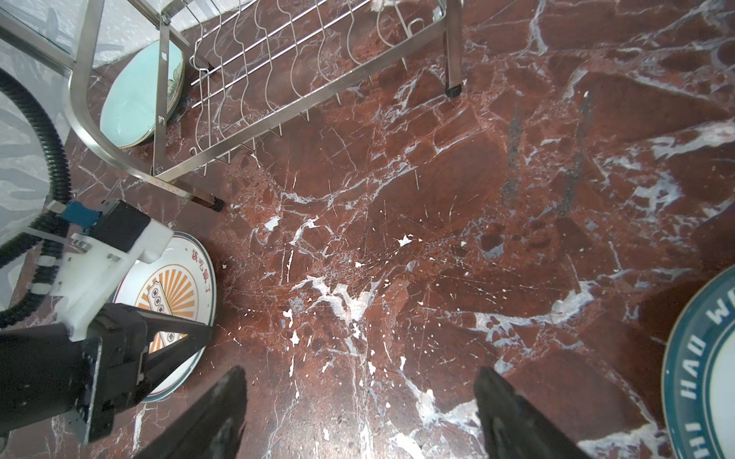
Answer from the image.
Guess how far the spot at <56, 287> is from the lens. A rough figure will do. Tell me briefly. The spot at <56, 287> has a depth from the camera of 7 in.
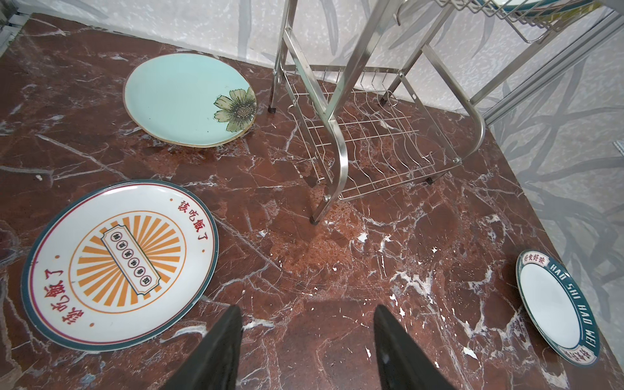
Guess how far the spot at <409, 188> is from the lens. A rough figure will do. Tell me briefly. The spot at <409, 188> has a depth from the camera of 19 in.
